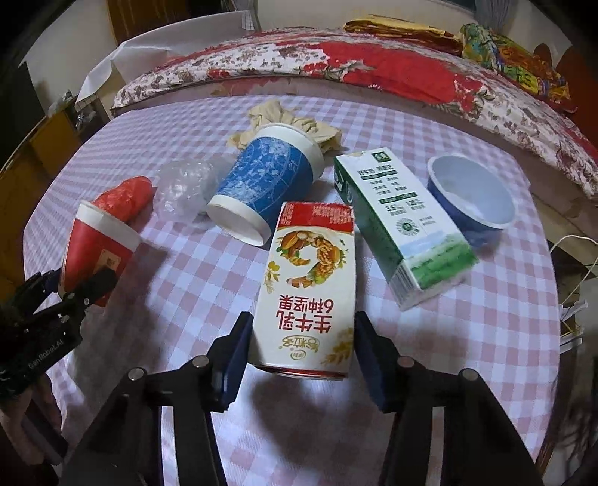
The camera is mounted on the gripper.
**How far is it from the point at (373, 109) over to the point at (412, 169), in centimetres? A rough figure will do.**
Just about 16 cm.

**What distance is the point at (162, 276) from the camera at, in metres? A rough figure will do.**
Looks like 0.18 m.

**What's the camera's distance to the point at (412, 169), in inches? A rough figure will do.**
About 9 in.

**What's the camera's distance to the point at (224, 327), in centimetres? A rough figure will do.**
Its depth is about 15 cm.

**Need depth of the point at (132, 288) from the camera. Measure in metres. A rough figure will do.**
The depth is 0.17 m.

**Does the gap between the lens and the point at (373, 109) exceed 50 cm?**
No.

